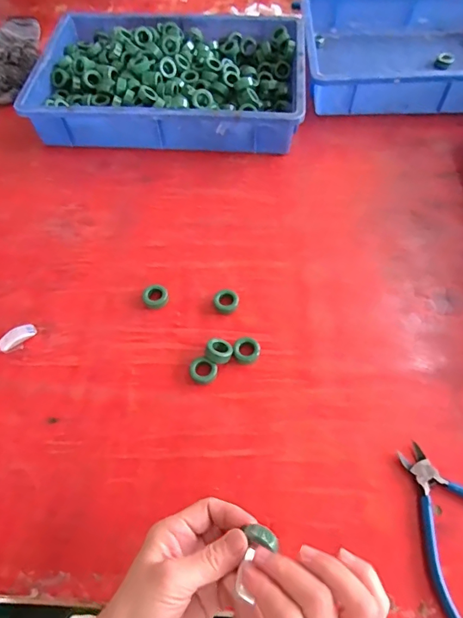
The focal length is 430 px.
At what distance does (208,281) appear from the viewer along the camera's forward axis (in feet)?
1.855

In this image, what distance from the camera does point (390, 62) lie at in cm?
81.3

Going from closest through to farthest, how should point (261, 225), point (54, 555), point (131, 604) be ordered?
1. point (131, 604)
2. point (54, 555)
3. point (261, 225)

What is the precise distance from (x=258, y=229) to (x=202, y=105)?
0.225 metres

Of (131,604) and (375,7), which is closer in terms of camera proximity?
(131,604)

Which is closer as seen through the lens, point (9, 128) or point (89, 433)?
point (89, 433)

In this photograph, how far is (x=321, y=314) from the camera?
534mm

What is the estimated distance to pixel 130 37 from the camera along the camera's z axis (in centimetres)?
73.0

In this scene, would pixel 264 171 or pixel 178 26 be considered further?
pixel 178 26

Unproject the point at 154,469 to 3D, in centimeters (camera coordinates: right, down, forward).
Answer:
(-7.9, 16.4, 44.7)

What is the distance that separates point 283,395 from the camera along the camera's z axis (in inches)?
18.95

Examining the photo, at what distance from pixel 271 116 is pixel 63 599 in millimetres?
637

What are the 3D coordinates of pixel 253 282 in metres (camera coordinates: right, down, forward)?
(0.028, -0.034, 0.561)

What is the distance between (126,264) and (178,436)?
0.246 metres

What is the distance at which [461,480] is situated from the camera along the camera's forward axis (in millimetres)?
430

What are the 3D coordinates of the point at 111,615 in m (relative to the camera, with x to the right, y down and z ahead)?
(-0.080, 0.204, 0.291)

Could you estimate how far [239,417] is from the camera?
46.9cm

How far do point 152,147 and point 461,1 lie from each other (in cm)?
65.8

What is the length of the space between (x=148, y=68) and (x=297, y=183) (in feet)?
1.009

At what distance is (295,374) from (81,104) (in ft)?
1.768

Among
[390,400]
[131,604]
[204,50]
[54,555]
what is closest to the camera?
[131,604]

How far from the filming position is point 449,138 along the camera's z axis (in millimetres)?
707

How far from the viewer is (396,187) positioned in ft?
2.149
